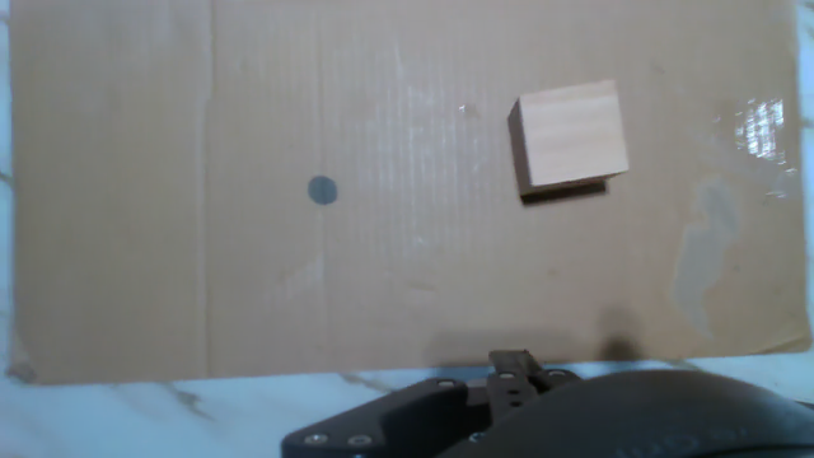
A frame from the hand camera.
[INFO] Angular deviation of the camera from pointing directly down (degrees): 2°
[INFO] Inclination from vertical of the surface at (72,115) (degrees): 89°
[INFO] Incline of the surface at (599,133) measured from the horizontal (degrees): 1°
